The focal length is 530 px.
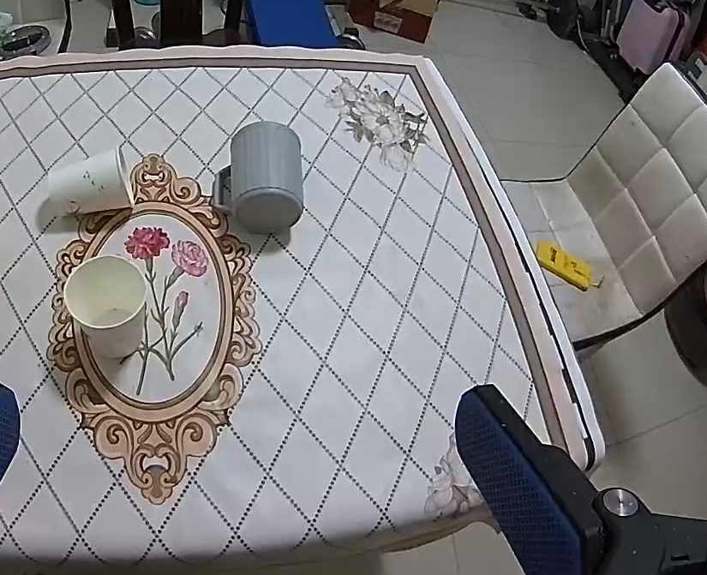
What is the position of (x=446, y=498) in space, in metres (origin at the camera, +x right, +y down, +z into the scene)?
(0.097, 0.203, 0.482)

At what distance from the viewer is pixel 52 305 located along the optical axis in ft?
1.571

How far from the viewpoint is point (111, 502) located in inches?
15.83

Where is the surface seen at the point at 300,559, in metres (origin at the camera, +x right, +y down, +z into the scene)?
(-0.038, 0.255, 0.449)

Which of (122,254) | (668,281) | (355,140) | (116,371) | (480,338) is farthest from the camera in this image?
(668,281)

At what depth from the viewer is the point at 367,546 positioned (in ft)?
1.545

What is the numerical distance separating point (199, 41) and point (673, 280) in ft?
4.324

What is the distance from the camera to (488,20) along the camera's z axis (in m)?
2.574

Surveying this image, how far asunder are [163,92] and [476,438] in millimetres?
702

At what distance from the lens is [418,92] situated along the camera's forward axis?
80.2cm

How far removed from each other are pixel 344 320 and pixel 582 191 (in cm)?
88.8

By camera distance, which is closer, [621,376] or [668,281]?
[668,281]

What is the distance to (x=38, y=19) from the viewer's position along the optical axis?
3.791 feet

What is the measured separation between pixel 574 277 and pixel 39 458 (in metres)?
1.029

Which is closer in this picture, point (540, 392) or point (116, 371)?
point (116, 371)

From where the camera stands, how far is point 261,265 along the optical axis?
56.7 cm

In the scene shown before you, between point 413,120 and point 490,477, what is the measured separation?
2.345ft

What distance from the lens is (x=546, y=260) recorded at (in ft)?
3.540

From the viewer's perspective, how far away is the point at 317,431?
19.24 inches

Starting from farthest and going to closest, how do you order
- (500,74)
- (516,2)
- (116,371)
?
(516,2) → (500,74) → (116,371)

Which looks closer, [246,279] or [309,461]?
[309,461]

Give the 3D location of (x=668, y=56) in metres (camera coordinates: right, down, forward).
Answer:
(1.756, -1.131, 2.264)

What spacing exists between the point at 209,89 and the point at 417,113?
1.027ft
